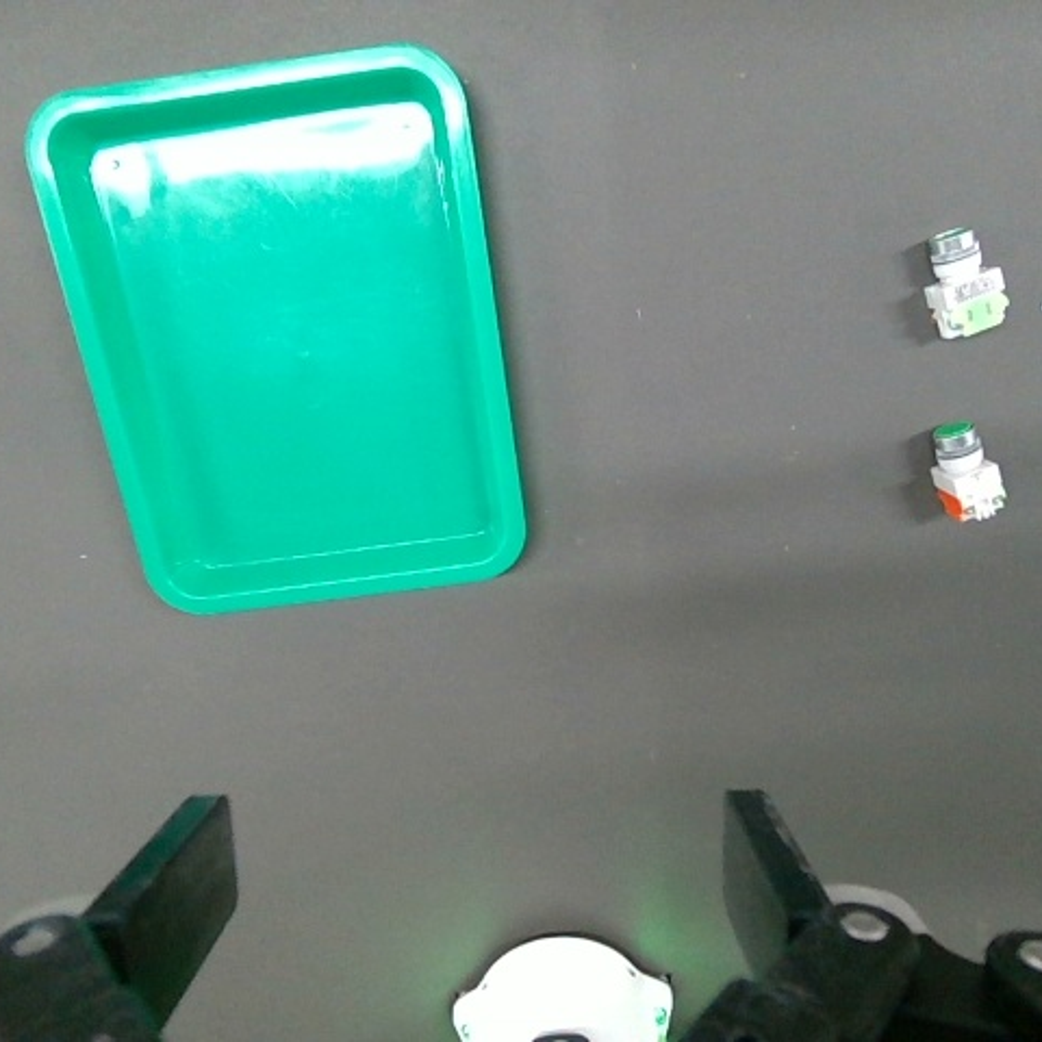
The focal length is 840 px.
1. Check whether the width of the green tray @ (278, 326) is under 10 cm.
Nope
2. Find the depth of the green buttons @ (962, 289). (in centimeters) Roughly is fine. Just the number.
52
